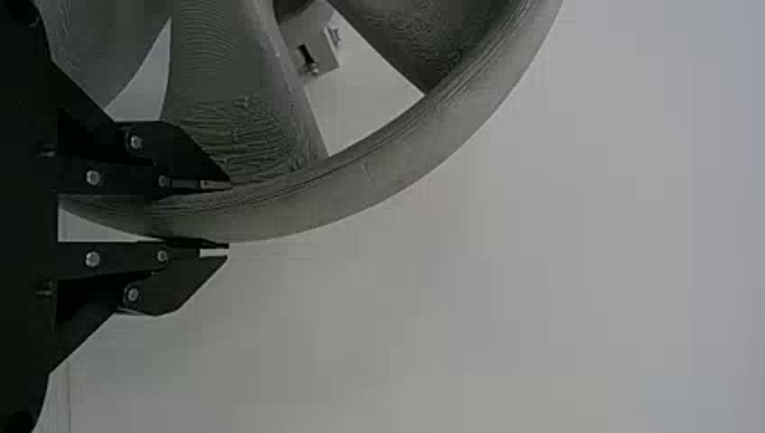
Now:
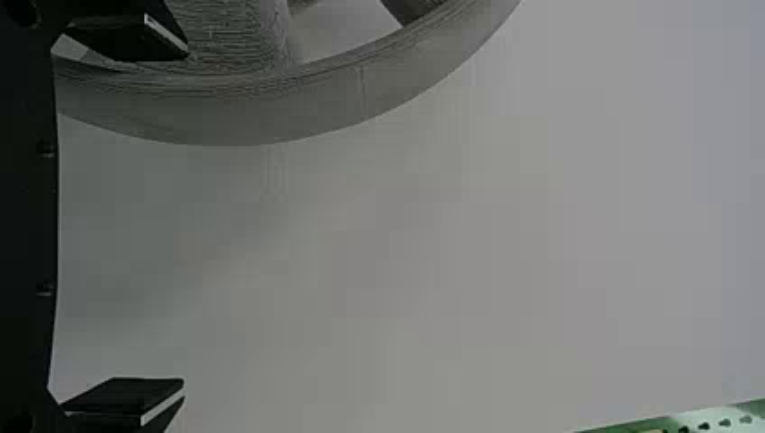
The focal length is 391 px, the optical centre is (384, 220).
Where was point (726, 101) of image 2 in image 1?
[700, 134]
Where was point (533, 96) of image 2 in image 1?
[520, 128]
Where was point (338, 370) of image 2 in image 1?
[343, 374]
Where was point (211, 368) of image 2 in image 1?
[234, 371]
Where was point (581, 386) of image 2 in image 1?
[555, 393]
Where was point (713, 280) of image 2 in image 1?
[678, 301]
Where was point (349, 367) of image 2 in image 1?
[352, 372]
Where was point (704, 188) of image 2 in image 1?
[675, 216]
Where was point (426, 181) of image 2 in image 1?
[421, 207]
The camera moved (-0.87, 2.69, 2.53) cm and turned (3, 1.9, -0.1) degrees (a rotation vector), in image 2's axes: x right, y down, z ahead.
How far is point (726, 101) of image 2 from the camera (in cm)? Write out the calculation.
In image 1: (700, 134)
Lens distortion: small
Without the rotation = (700, 134) rotated by (-3, -1.9, 0.1) degrees = (676, 158)
Shift in y = 158 − 101 = 57 px
Pixels from centre = 158 − 220 = -62 px
Depth = (focal length × move down − pixels from centre × move ahead) / shift = (391 × 2.69 − (-62) × 2.53) / 57 = (1051.79 − (-156.86)) / 57 = 1208.65 / 57 = 21.2 cm
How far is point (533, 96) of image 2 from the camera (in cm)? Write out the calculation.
In image 1: (520, 128)
Lens distortion: small
Without the rotation = (520, 128) rotated by (-3, -1.9, 0.1) degrees = (504, 150)
Shift in y = 150 − 96 = 54 px
Pixels from centre = 150 − 220 = -70 px
Depth = (focal length × move down − pixels from centre × move ahead) / shift = (391 × 2.69 − (-70) × 2.53) / 54 = (1051.79 − (-177.1)) / 54 = 1228.89 / 54 = 22.8 cm
